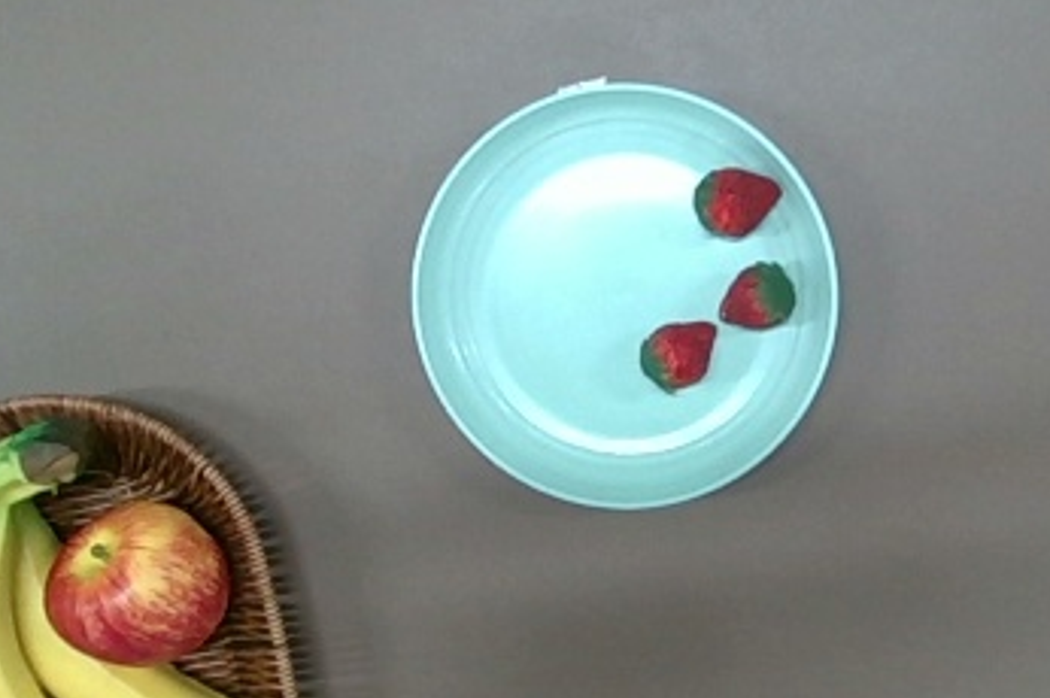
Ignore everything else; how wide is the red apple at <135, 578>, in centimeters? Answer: 7.7 centimeters
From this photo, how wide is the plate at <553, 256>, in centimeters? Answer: 19.9 centimeters
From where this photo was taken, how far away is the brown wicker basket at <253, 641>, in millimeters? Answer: 574 millimeters
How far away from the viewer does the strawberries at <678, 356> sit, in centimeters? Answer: 54.5 centimeters
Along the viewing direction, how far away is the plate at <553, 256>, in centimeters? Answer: 56.4 centimeters
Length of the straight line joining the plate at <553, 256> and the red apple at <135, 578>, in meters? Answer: 0.237 meters
